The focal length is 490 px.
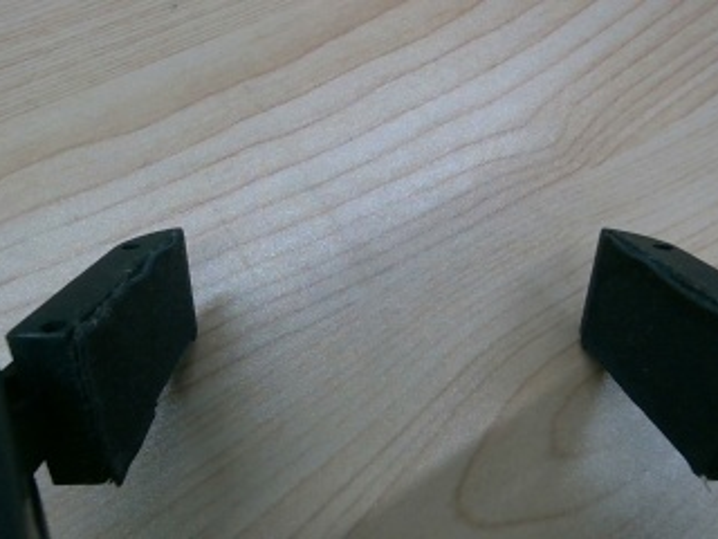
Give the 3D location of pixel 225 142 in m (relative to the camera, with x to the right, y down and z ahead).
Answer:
(-0.034, -0.033, 0.125)

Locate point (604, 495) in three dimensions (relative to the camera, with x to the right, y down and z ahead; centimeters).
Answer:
(4.8, 4.4, 9.5)

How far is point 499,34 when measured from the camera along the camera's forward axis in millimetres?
141

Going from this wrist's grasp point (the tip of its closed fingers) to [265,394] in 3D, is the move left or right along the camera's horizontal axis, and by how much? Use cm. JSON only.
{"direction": "left", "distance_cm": 2.4}

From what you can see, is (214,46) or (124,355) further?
(214,46)

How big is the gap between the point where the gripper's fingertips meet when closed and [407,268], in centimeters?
0.9

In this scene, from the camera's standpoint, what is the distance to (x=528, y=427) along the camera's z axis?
99 millimetres

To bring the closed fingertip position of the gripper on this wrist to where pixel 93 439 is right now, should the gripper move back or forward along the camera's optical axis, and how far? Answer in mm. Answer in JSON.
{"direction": "back", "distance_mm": 43}

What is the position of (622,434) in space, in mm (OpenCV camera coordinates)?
(54, 34, 99)

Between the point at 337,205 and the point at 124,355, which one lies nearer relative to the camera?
the point at 124,355

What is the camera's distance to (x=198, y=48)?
5.42 inches

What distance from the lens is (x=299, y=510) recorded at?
0.09 m

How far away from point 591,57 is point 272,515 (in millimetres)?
143

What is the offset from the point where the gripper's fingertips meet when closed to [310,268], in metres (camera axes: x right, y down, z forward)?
(-0.015, 0.004, 0.004)

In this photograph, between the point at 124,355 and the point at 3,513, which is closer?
the point at 3,513

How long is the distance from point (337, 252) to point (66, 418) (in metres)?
0.07

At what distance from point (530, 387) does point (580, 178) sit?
0.181 feet

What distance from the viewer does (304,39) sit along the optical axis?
14.0 cm

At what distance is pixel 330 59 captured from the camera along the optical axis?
0.448 feet

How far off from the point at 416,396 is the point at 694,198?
0.09 m

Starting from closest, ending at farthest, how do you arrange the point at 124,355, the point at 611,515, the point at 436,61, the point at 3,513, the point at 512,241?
the point at 3,513 → the point at 124,355 → the point at 611,515 → the point at 512,241 → the point at 436,61

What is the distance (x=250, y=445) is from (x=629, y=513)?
0.247ft

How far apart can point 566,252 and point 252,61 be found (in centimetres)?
9.8

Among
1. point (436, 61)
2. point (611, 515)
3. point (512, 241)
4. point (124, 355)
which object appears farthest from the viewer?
point (436, 61)

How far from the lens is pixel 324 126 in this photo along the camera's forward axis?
12.7 centimetres

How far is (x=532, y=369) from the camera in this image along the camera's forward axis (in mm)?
104

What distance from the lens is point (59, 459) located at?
6.6 cm
